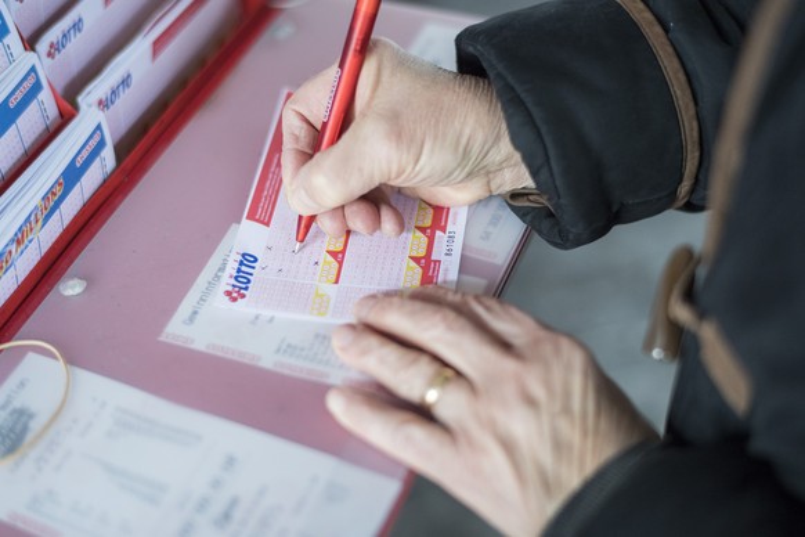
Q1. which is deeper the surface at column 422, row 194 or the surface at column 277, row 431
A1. the surface at column 422, row 194

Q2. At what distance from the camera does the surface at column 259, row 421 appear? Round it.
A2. 52 cm

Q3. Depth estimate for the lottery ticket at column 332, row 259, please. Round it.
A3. 57 cm

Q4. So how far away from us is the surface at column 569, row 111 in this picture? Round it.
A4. 56 cm

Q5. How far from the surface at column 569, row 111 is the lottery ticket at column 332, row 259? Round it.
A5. 12 cm

